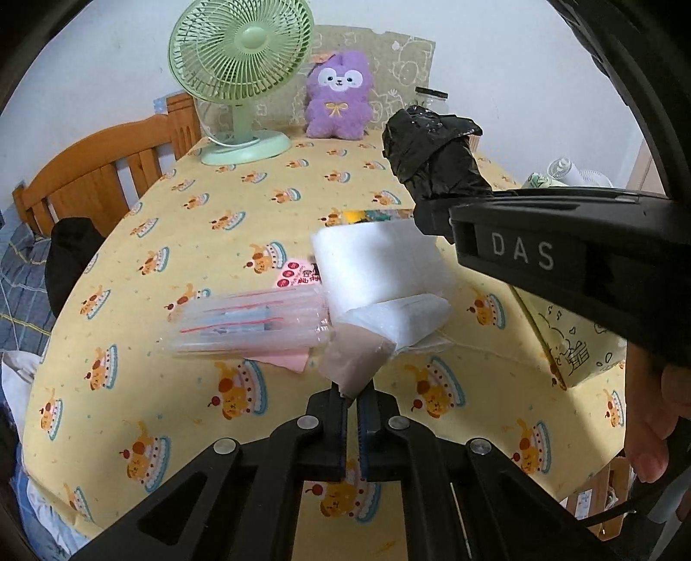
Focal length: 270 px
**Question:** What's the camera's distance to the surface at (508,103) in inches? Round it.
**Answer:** About 19 inches

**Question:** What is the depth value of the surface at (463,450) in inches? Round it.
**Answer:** About 3 inches

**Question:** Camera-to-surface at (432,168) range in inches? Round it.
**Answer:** About 5 inches

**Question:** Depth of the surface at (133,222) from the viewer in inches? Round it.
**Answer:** About 10 inches

